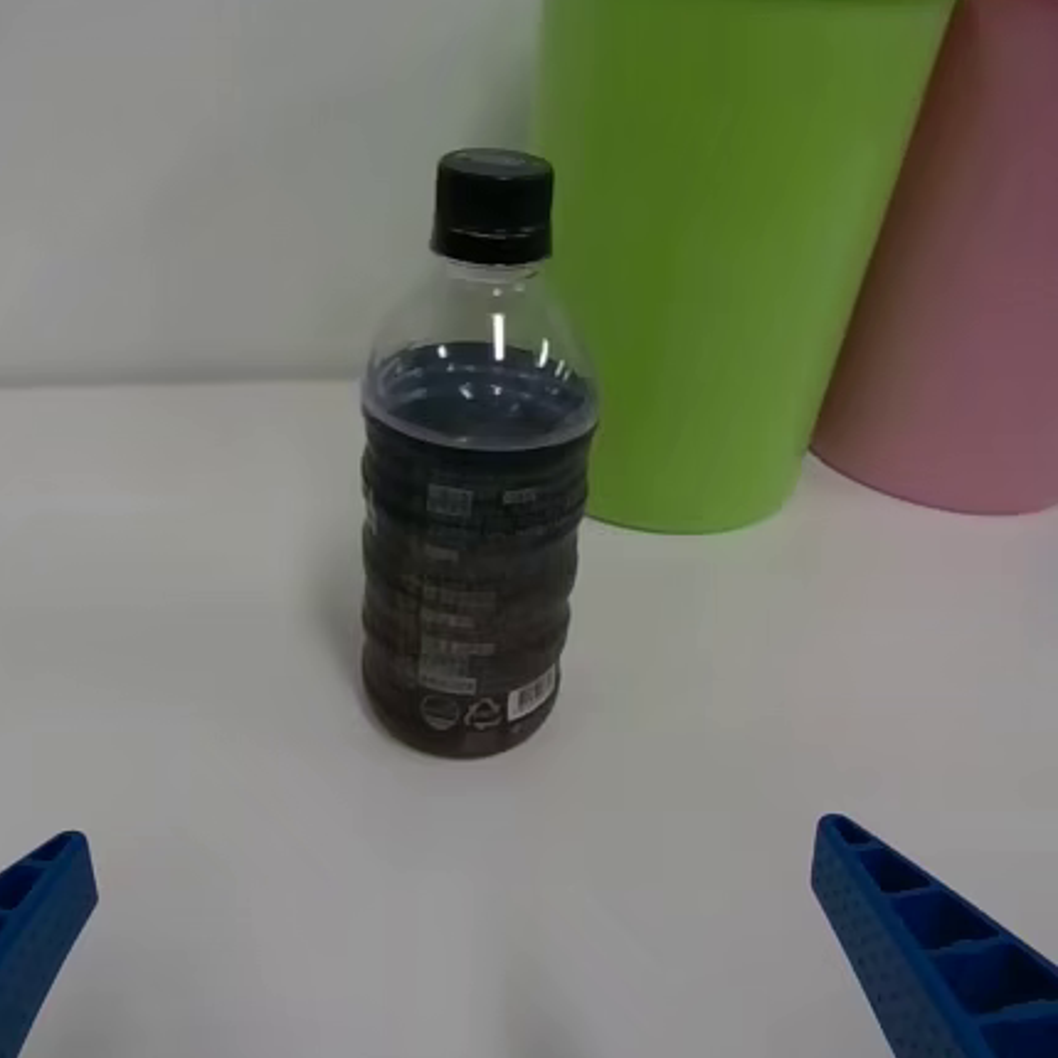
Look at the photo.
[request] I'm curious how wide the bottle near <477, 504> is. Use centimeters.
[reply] 6.5 cm
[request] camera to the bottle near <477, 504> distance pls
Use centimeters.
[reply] 26.3 cm
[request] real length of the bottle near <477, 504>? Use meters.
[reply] 0.182 m
